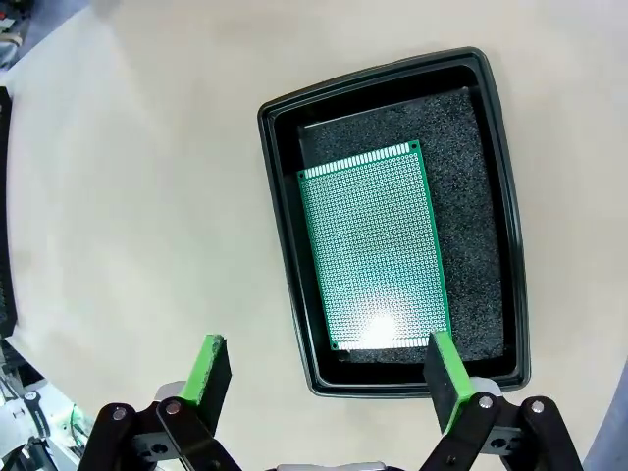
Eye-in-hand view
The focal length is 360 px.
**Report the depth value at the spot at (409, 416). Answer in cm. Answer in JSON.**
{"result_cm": 22}

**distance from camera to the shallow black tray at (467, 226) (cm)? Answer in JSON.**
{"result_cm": 19}

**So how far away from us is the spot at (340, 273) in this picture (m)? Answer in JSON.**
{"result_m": 0.22}

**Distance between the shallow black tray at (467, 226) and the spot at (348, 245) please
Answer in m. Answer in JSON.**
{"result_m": 0.07}

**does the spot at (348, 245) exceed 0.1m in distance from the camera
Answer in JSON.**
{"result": true}

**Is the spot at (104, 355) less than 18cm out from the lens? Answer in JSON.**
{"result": false}

